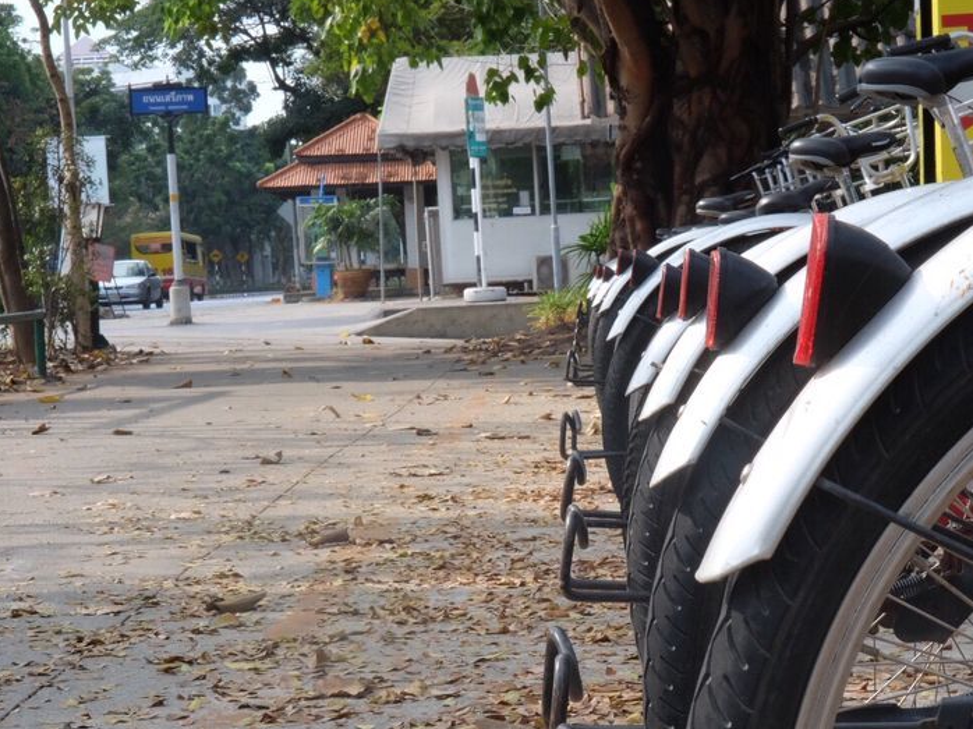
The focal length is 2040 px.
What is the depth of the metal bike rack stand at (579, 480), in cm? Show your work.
Edge pixels: (592, 455), (592, 527)
Actual span ~ 16.4 cm
Apparent span = 527 - 455 = 72 px
Depth = focal length * actual span / apparent span = 2040 * 16.4 / 72 = 464.7 cm
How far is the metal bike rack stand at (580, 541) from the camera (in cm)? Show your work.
Edge pixels: (598, 510), (598, 603)
Actual span ~ 17.0 cm
Apparent span = 603 - 510 = 93 px
Depth = focal length * actual span / apparent span = 2040 * 17.0 / 93 = 372.9 cm
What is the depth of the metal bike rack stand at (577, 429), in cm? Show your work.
Edge pixels: (559, 452), (621, 452)
Actual span ~ 18.0 cm
Apparent span = 621 - 559 = 62 px
Depth = focal length * actual span / apparent span = 2040 * 18.0 / 62 = 592.3 cm
